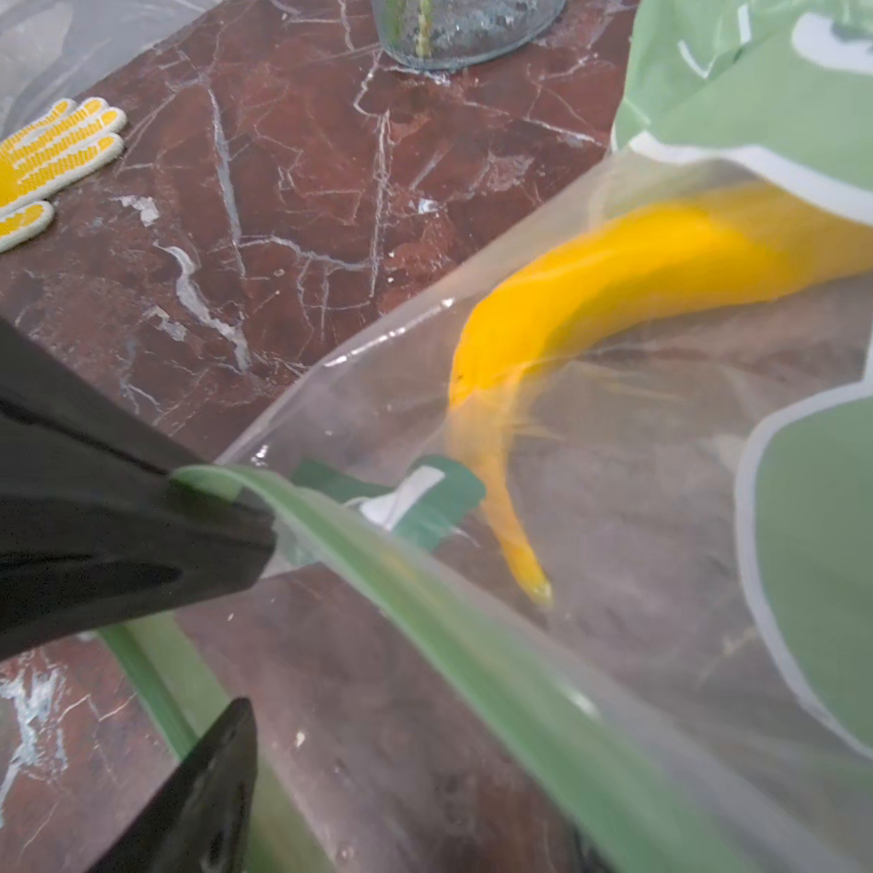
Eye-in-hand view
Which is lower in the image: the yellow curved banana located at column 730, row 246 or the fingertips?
the fingertips
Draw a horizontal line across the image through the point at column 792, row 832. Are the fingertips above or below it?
above
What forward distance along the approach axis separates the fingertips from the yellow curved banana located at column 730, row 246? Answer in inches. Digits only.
3.2
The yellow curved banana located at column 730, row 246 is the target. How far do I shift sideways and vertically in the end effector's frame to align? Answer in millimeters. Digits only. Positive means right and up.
+89, +72
